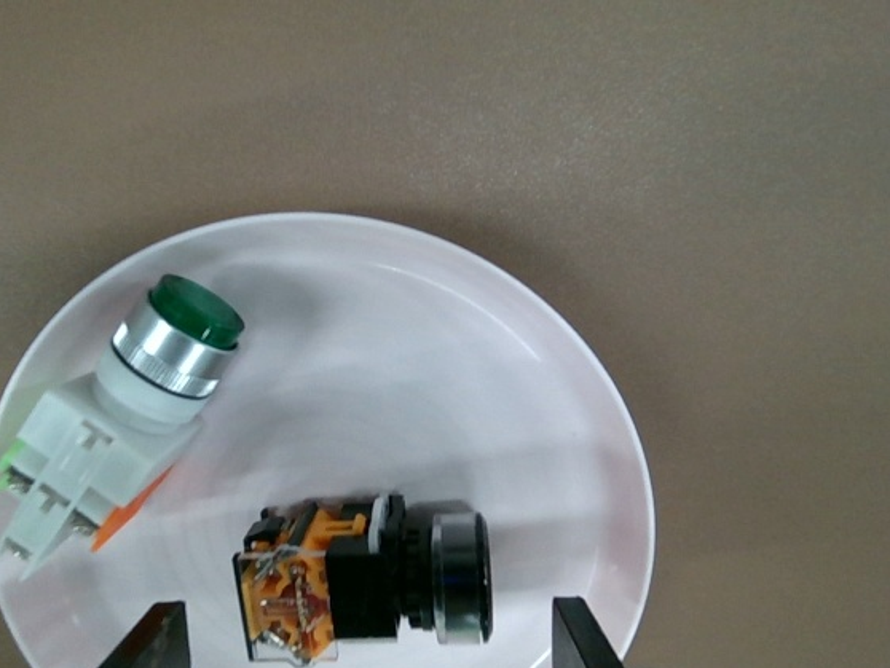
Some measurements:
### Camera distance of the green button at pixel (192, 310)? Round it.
Roughly 15 cm.

